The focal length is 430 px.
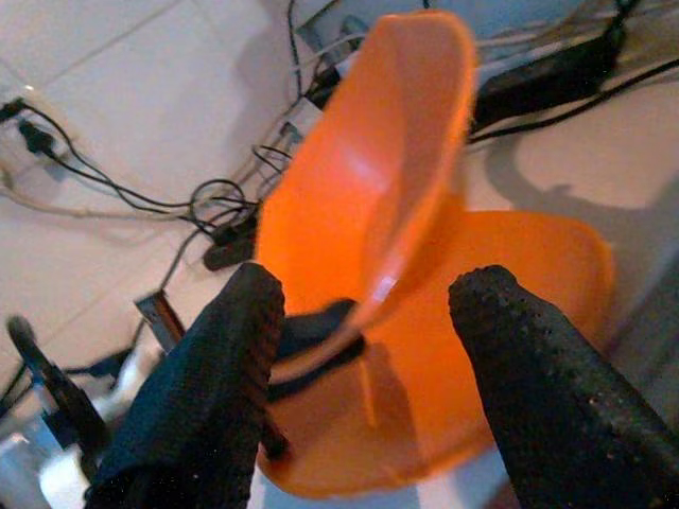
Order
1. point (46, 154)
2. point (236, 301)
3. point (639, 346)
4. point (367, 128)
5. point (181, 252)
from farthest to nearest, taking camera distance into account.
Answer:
point (181, 252), point (46, 154), point (367, 128), point (639, 346), point (236, 301)

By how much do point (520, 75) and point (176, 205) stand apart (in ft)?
1.75

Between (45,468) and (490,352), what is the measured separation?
0.789 ft

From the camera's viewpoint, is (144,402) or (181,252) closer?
(144,402)

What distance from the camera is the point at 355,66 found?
0.27 meters

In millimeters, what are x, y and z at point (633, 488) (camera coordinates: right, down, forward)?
(37, 30, 53)

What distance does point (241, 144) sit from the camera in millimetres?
730

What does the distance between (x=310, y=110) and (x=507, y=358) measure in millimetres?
593

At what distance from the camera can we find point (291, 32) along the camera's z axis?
0.73 meters

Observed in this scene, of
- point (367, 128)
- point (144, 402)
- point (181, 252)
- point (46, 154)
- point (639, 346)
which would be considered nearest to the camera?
point (144, 402)

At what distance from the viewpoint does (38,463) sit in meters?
0.22

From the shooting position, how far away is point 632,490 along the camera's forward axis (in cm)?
5.3

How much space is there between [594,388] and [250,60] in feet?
2.48

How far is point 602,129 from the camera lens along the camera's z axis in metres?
0.34

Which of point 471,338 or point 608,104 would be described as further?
point 608,104

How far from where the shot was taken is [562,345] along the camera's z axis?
0.07 m

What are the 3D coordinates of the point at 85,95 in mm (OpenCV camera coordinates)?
(-360, -214, 607)

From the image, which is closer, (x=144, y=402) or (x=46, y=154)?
(x=144, y=402)

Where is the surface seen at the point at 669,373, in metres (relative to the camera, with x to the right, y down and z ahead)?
(0.138, 0.053, 0.175)

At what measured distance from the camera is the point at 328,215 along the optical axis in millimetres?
300

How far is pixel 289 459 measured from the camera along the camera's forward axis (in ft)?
0.80

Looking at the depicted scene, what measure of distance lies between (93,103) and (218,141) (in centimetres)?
18.4

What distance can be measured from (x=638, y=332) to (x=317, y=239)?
0.19 m
